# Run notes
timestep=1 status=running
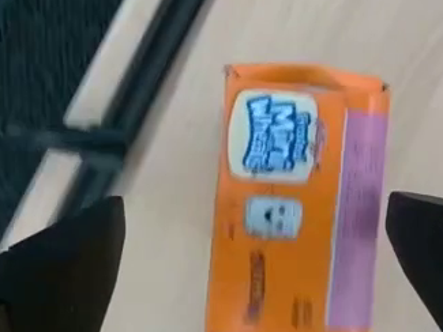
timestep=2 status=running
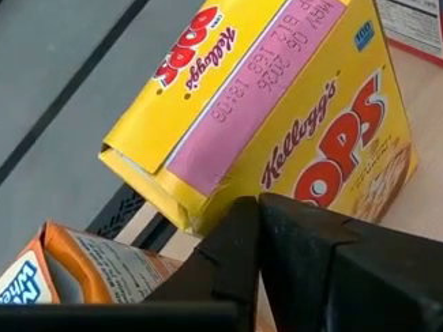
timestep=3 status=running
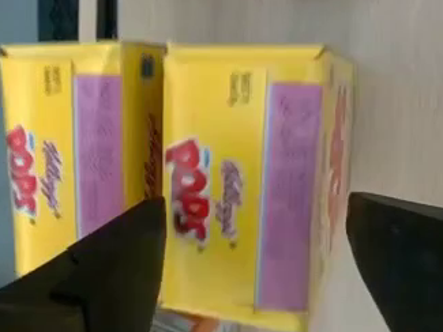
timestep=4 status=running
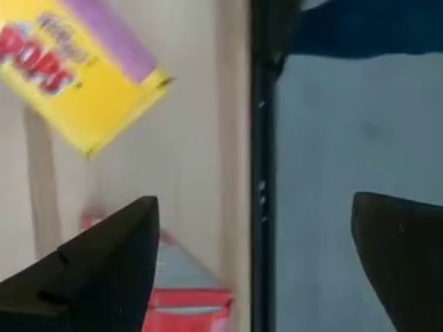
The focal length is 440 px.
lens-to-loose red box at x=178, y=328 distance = 17.1 centimetres
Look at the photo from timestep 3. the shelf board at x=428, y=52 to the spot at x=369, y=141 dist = 4.8 centimetres
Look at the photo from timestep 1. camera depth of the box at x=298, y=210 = 10.8 centimetres
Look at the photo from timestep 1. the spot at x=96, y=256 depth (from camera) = 8.9 centimetres
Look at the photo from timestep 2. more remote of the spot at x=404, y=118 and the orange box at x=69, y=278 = the spot at x=404, y=118
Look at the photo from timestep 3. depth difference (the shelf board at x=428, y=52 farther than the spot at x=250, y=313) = 8.8 centimetres
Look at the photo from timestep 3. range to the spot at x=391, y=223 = 8.5 centimetres
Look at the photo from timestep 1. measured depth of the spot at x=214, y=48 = 22.1 centimetres
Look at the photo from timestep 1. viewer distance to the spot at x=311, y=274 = 10.9 centimetres
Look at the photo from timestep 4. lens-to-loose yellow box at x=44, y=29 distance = 12.9 centimetres
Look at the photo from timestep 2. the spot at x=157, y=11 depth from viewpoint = 163.2 centimetres
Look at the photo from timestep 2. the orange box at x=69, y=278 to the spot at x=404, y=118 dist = 12.4 centimetres
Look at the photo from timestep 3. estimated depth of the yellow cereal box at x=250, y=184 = 10.2 centimetres
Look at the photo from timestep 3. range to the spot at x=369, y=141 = 21.2 centimetres
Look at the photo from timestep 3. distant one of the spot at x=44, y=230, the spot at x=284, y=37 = the spot at x=284, y=37
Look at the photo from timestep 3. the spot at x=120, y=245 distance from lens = 7.7 centimetres
